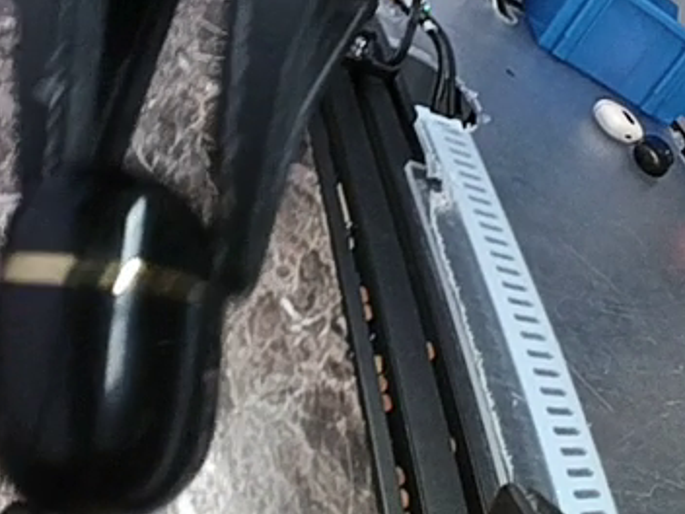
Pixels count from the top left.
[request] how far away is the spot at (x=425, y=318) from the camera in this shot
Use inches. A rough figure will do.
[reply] 12 inches
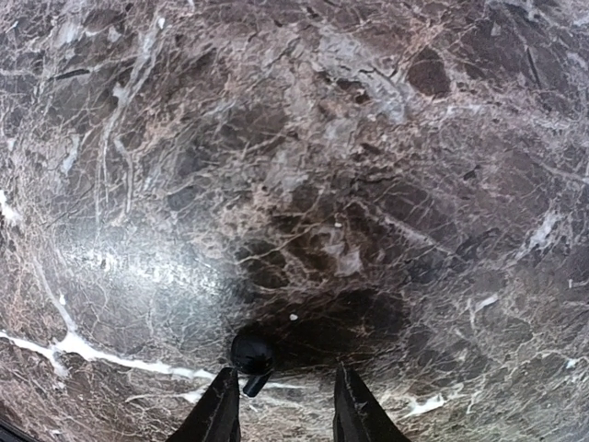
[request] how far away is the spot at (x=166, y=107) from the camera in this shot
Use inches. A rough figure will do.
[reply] 4 inches
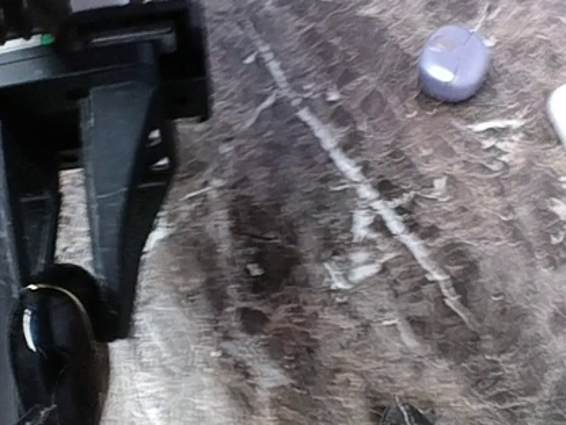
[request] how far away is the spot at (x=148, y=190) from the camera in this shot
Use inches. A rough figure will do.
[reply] 6 inches
